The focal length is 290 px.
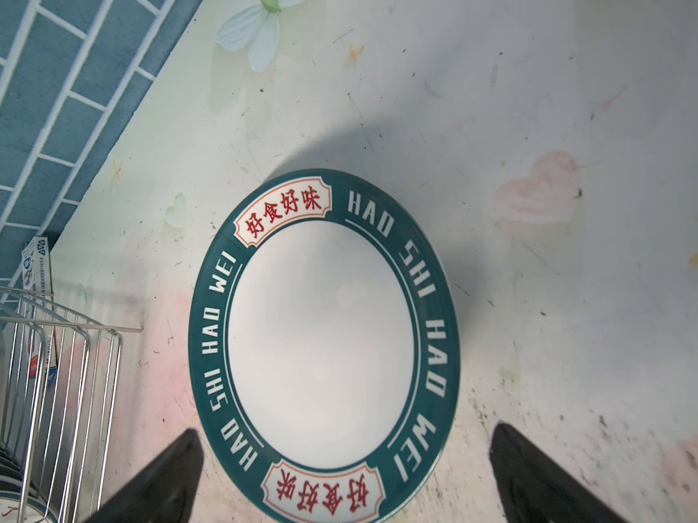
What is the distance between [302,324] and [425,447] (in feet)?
0.32

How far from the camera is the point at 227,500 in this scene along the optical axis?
0.724 feet

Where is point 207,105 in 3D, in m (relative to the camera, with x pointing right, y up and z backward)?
(-0.133, 0.136, -0.279)

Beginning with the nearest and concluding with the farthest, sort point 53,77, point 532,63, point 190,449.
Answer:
point 190,449 < point 532,63 < point 53,77

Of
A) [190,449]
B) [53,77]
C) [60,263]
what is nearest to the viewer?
[190,449]

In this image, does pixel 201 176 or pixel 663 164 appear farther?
pixel 201 176

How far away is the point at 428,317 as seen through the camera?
140 mm

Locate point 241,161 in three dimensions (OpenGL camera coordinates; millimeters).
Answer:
(-90, 78, -249)

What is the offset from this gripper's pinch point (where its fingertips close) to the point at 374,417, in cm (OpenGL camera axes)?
(1.6, -2.4, -6.3)

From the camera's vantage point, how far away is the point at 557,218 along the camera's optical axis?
143mm

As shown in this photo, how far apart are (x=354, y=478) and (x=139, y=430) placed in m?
0.26

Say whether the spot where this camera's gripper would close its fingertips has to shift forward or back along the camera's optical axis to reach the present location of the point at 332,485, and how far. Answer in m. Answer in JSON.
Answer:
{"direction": "forward", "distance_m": 0.053}

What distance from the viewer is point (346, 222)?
0.558 ft

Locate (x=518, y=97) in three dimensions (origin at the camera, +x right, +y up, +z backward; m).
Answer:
(0.087, 0.079, -0.157)

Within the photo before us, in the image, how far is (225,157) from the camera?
260 millimetres

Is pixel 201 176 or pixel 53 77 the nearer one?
pixel 201 176

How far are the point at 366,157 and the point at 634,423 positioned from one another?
18.1 cm

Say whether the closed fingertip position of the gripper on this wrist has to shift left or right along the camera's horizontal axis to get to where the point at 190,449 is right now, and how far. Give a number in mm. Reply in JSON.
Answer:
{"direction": "left", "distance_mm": 46}

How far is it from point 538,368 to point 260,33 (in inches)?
11.86

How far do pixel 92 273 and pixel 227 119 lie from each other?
0.863 feet

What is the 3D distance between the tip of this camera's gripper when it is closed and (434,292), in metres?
0.07

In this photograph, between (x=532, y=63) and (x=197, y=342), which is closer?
(x=532, y=63)

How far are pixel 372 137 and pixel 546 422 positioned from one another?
6.81 inches

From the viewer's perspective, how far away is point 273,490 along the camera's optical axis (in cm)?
15.7

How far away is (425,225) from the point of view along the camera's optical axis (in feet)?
0.56

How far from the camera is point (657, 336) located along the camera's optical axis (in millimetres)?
123

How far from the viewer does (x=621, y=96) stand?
0.14 m
